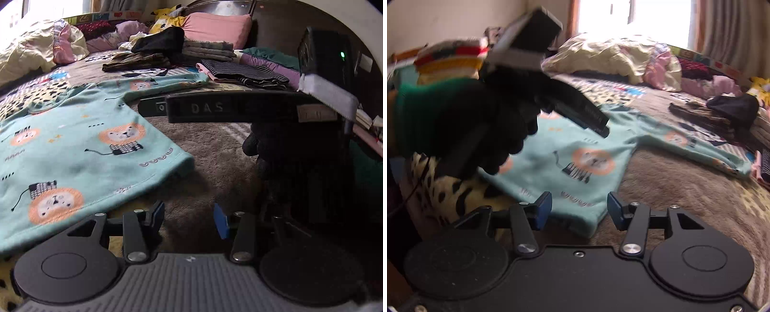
Q: Verify: point column 543, row 91 has smaller depth from the camera than point column 693, row 143.
A: Yes
Q: nearer the camera? the sweater at column 586, row 216 or point column 517, row 47
A: Point column 517, row 47
Q: closest to cam between point column 629, row 262 and point column 643, row 186?
A: Point column 629, row 262
Q: distance camera point column 722, row 101
(Unit: inches) No need to be exact.
A: Around 19 inches
Q: What's the range from the camera to point column 561, row 62 (inches)? No need to be exact.
A: Around 45 inches
Q: Roughly how far is the sweater at column 586, row 216 from point column 629, row 262 in the actual scene (inches)? No need to be exact.
A: Around 5 inches
Q: Report the point-to-point distance between point column 561, row 62 and point column 693, row 143. (Unit: inches) No need to be exact.
A: Around 43 inches
